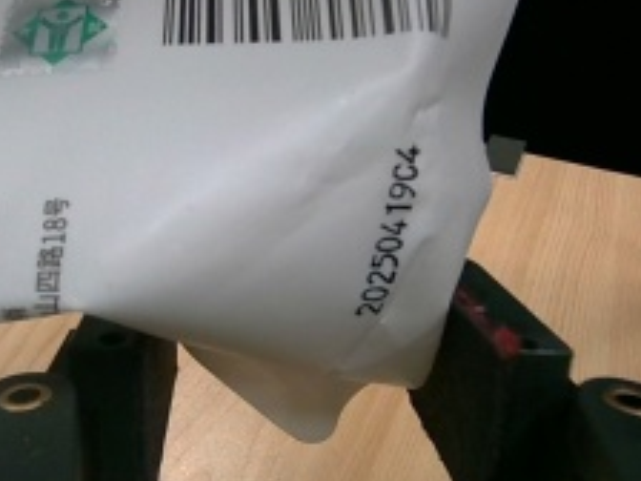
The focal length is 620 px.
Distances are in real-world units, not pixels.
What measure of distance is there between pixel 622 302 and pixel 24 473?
271 millimetres

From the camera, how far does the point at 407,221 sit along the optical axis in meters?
0.064

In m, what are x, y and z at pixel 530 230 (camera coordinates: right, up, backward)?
(0.099, 0.005, -0.317)

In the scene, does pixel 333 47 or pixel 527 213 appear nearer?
pixel 333 47

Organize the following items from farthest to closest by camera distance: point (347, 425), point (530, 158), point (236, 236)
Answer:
point (530, 158) → point (347, 425) → point (236, 236)

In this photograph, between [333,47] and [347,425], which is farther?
[347,425]

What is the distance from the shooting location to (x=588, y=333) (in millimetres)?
256

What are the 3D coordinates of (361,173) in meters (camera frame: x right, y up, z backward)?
(0.004, 0.006, -0.060)

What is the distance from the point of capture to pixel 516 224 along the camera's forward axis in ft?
1.046

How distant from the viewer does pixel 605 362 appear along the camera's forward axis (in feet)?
0.799

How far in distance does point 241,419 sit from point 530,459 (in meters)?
0.142

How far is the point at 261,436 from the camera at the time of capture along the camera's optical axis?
0.644ft

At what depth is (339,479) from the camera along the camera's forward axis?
0.187m

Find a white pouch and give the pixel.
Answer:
(196, 144)

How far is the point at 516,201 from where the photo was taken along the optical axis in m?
0.338

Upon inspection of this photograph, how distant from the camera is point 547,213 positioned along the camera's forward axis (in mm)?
332

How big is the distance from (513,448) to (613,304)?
8.81 inches
